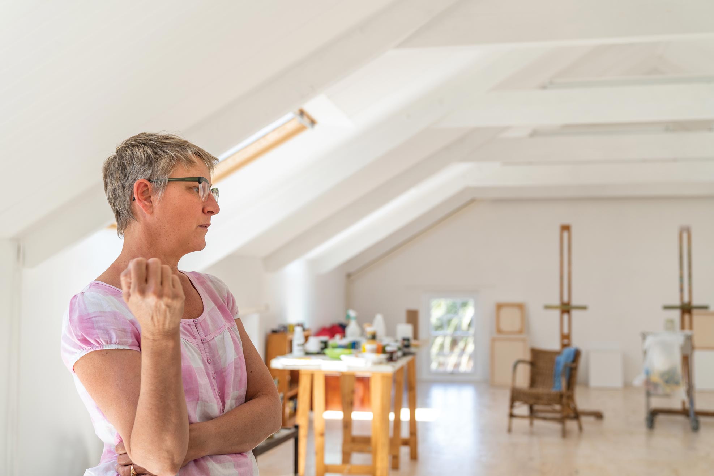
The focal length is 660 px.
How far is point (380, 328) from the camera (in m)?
6.934
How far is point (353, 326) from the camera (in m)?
6.414
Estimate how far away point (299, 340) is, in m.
5.547
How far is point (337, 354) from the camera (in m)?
5.195
